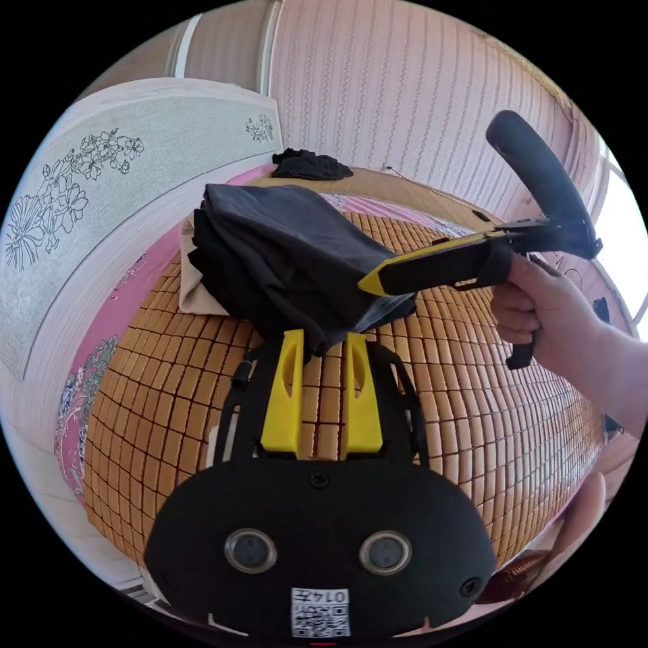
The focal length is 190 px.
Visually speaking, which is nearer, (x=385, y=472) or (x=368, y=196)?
(x=385, y=472)

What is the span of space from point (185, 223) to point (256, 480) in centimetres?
45.1

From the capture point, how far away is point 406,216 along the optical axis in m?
0.741

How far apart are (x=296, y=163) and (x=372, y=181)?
53.3 centimetres

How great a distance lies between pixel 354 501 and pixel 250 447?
1.57 inches

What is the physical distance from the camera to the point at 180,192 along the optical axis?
17.56 inches

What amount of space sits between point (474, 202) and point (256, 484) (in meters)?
2.538

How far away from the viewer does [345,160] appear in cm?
128.6

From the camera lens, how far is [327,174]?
93.1 cm

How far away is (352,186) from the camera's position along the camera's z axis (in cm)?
91.2

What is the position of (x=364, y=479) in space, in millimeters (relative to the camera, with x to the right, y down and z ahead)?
(11, 44, 45)

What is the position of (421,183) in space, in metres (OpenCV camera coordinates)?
(0.910, -1.400, 1.354)

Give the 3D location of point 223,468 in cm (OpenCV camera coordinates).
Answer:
(-3.3, 4.4, 4.5)

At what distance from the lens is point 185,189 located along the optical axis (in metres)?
0.469

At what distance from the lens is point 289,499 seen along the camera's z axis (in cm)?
4.0

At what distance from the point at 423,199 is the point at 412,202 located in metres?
0.226

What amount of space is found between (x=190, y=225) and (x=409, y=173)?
6.353ft

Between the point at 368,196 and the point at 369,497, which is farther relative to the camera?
the point at 368,196

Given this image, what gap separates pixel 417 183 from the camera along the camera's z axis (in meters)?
1.310

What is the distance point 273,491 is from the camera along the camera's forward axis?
4.2 centimetres
